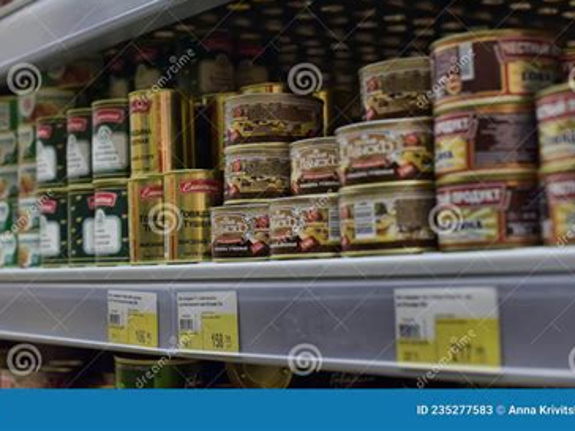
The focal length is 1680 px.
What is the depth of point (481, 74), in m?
1.199
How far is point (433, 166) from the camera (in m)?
1.258
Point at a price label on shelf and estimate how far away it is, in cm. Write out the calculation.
Location: (447, 327)
Edge pixels: (397, 321), (499, 333)
Size in pixels = √((499 - 397)² + (333 - 321)²) = 103 px
Actual size ≈ 7.2 cm
Distance = focal length × actual size / size in pixels = 1680 × 7.2 / 103 = 117.4 cm
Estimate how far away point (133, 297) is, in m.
1.566
